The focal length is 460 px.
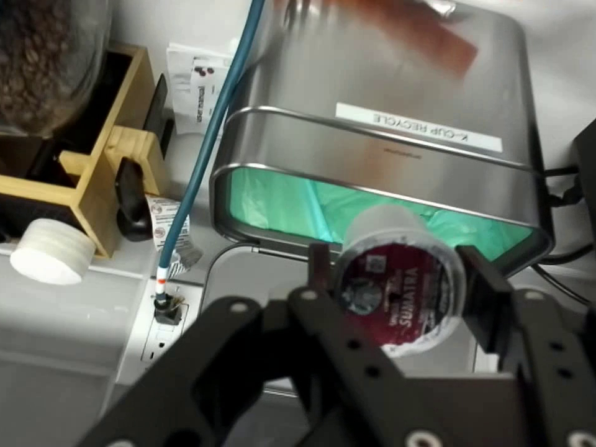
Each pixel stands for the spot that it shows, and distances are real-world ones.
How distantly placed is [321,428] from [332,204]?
320 mm

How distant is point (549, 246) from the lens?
31.0 cm

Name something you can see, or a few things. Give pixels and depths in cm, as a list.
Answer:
- white coffee pod (388,297): 16.0 cm

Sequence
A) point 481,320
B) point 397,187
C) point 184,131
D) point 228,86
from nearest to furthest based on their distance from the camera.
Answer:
1. point 481,320
2. point 397,187
3. point 228,86
4. point 184,131

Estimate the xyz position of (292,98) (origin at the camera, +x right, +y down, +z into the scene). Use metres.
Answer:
(-0.004, -0.084, 0.306)

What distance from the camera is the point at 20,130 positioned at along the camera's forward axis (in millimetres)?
369

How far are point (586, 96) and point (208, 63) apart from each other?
1.280ft

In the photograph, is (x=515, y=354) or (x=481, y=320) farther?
(x=481, y=320)

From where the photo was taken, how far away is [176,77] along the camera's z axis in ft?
1.617

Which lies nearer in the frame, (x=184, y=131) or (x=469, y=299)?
(x=469, y=299)

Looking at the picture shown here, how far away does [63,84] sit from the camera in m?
0.367

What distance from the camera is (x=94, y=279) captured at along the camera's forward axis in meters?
0.488

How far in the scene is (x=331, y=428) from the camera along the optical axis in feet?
0.269

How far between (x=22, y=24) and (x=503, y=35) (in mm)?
378

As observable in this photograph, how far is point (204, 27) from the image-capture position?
452mm

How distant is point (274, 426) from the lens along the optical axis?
1.453ft

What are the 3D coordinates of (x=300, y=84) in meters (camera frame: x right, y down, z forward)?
(0.002, -0.095, 0.312)

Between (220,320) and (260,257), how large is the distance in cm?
26.0
